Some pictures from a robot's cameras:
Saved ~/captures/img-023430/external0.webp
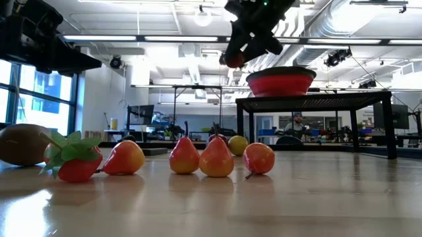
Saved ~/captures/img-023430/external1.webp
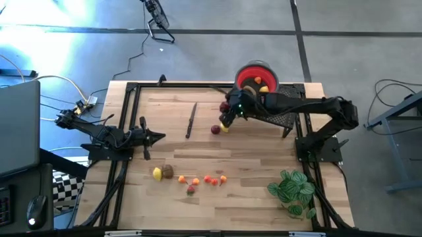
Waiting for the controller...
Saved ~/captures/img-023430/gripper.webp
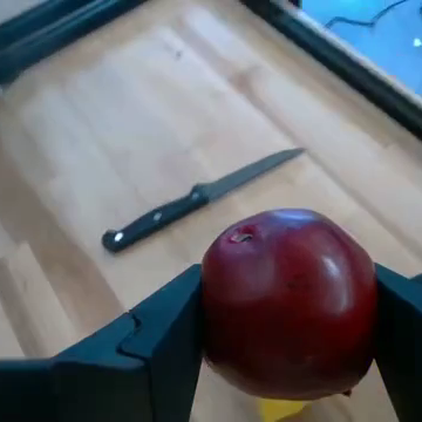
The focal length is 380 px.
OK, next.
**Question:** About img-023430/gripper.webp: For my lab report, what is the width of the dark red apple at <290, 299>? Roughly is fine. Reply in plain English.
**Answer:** A gripper closing on the dark red apple at <290, 299> needs an opening of about 4 centimeters.

